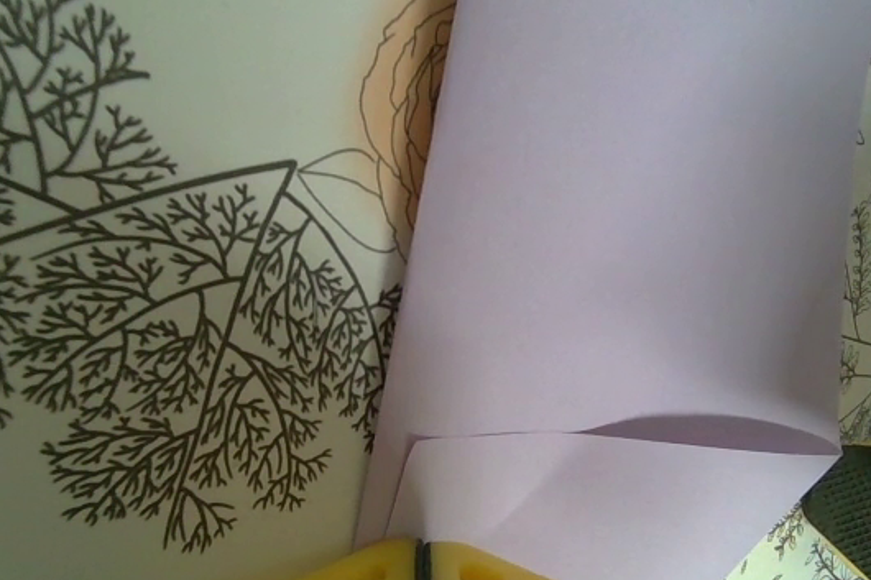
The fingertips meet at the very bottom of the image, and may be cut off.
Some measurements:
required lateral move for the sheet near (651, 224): Right.
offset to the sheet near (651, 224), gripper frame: Right by 1.4 inches; up by 1.7 inches; forward by 1.2 inches.
